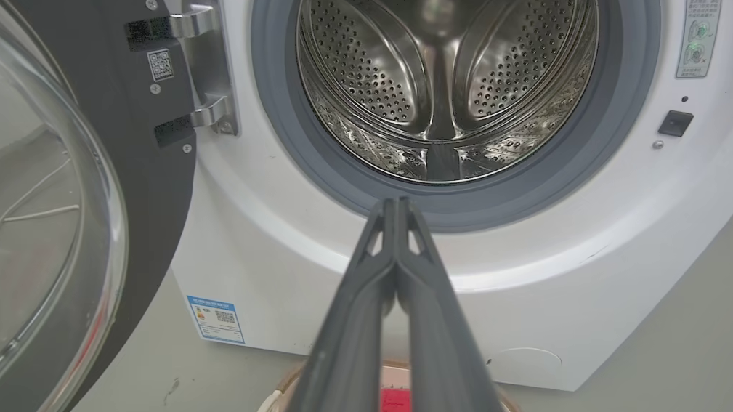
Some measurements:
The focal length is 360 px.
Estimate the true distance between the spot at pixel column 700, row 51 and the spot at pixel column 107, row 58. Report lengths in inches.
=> 17.2 inches
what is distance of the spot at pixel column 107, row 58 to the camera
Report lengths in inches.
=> 9.4 inches
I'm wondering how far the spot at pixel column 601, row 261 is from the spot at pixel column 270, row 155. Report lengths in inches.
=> 14.9 inches
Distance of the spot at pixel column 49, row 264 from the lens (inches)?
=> 10.6 inches
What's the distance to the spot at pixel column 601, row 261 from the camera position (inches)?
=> 14.6 inches
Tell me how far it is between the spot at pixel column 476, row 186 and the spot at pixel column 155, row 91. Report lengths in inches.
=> 13.4 inches
